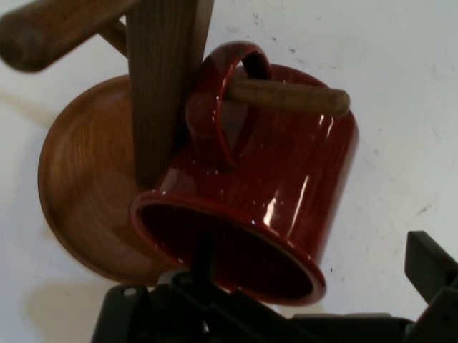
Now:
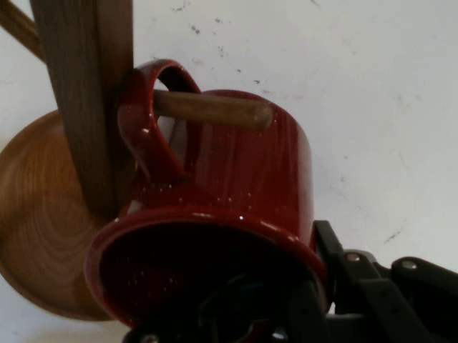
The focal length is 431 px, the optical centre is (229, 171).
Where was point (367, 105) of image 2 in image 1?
[402, 75]
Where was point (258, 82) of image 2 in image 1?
[293, 51]
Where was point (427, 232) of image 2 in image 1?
[456, 204]
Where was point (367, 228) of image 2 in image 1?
[399, 200]
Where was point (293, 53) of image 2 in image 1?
[328, 20]
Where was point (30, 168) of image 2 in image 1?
[79, 143]
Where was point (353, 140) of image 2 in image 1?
[387, 112]
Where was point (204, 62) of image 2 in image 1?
[239, 30]
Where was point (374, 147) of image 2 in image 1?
[408, 119]
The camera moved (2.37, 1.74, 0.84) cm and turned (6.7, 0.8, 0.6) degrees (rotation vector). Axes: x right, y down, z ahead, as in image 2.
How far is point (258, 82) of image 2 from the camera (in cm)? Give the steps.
Match in image 1: (293, 51)
Lens distortion: small
With the camera's turn undone = (293, 51) rotated by (-6.7, -0.8, -0.6) degrees = (284, 103)
Parallax in x = 284 - 258 = 26 px
Pixels from centre = 284 - 229 = 55 px
Depth = (focal length × move right - pixels from centre × move ahead) / parallax = (431 × 2.37 - 55 × 0.84) / 26 = (1021.47 - 46.2) / 26 = 975.27 / 26 = 37.5 cm
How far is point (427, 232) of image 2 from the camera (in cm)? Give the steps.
Match in image 1: (456, 204)
Lens distortion: small
With the camera's turn undone = (456, 204) rotated by (-6.7, -0.8, -0.6) degrees = (452, 253)
Parallax in x = 452 - 427 = 25 px
Pixels from centre = 452 - 229 = 223 px
Depth = (focal length × move right - pixels from centre × move ahead) / parallax = (431 × 2.37 - 223 × 0.84) / 25 = (1021.47 - 187.32) / 25 = 834.15 / 25 = 33.4 cm
